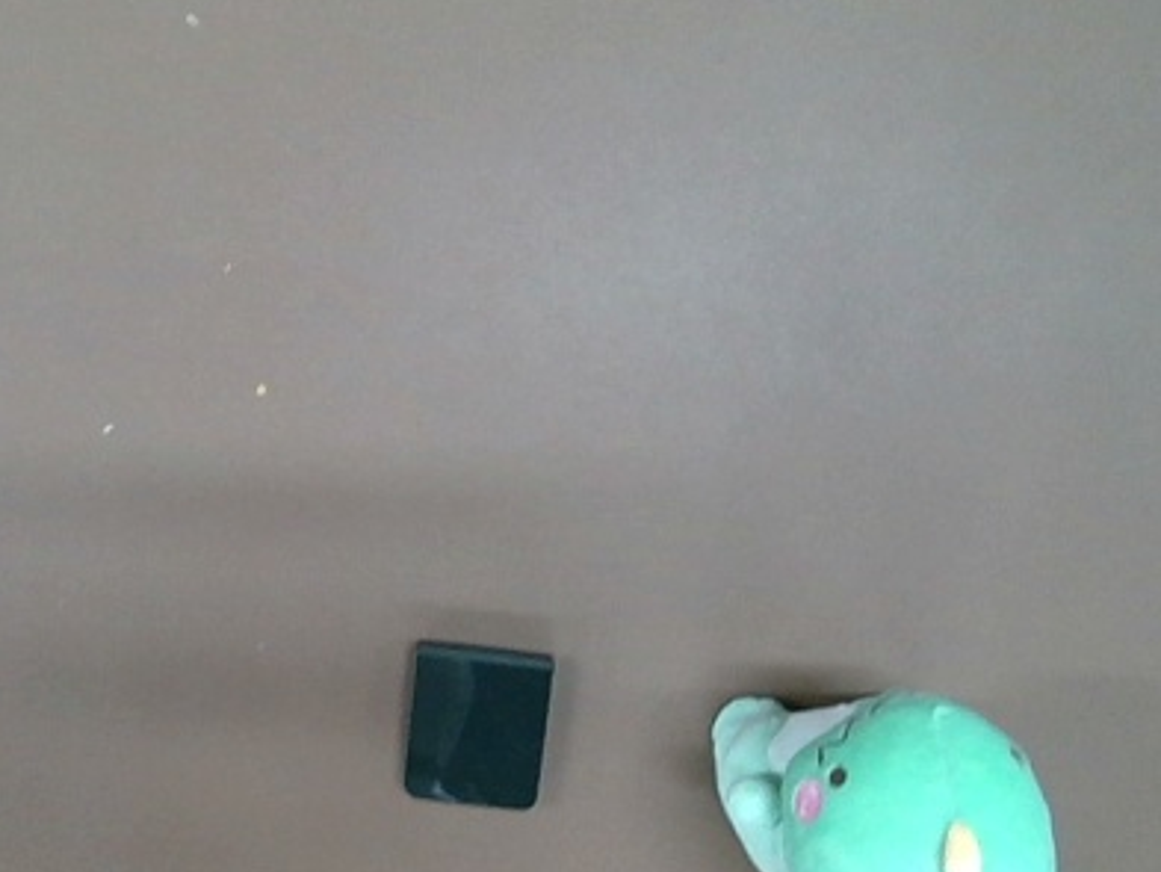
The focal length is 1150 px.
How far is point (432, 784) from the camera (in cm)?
60.6
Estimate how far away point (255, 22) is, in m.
0.548
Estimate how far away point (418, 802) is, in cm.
62.1
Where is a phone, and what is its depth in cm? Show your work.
Pixel: (480, 725)
Opposite edges: (466, 805), (485, 647)
Apparent size = sqrt((485 - 466)**2 + (805 - 647)**2) = 159 px
Real size ~ 8.6 cm
Distance from the camera = focal length * real size / apparent size = 1150 * 8.6 / 159 = 62.2 cm
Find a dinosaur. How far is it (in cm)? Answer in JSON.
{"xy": [902, 843], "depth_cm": 42.6}
